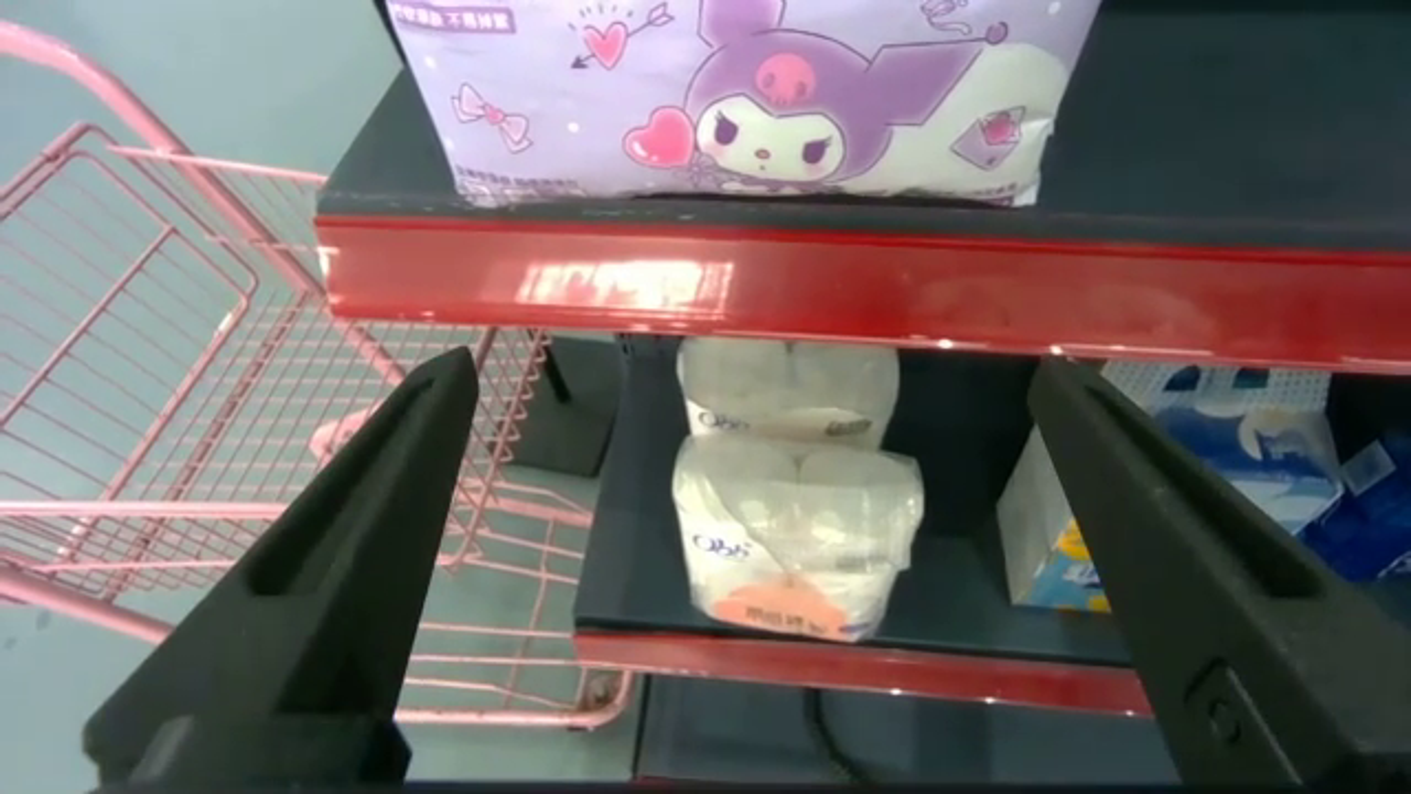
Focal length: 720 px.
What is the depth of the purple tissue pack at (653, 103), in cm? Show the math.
True size: about 18.6 cm
Edge pixels: (426, 103), (1059, 103)
Apparent size = 1059 - 426 = 633 px
Distance = focal length * true size / apparent size = 720 * 18.6 / 633 = 21.2 cm
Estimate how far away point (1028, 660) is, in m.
0.567
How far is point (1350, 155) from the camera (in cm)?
24.5
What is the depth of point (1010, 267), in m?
0.238
